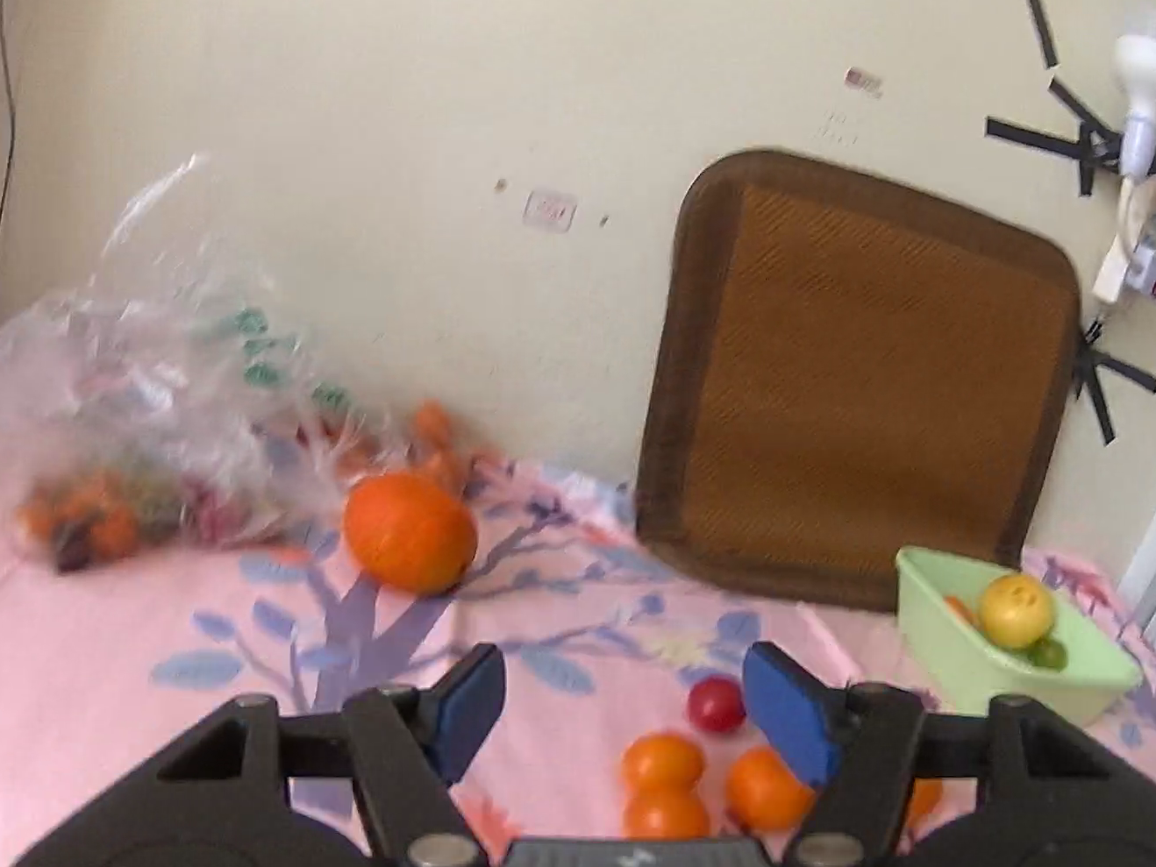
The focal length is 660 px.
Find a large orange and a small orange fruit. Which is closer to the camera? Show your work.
Large orange: at (411, 536), depth ~ 31.6 cm
Small orange fruit: at (660, 758), depth ~ 24.3 cm
Comparison: 24.3 < 31.6
Closer to the camera: small orange fruit
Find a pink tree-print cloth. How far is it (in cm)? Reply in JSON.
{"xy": [611, 623], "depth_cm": 36.7}
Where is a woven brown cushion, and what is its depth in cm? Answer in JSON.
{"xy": [860, 382], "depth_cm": 48.8}
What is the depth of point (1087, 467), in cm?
57.5
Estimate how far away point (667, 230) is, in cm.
44.1
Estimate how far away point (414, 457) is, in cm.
44.3
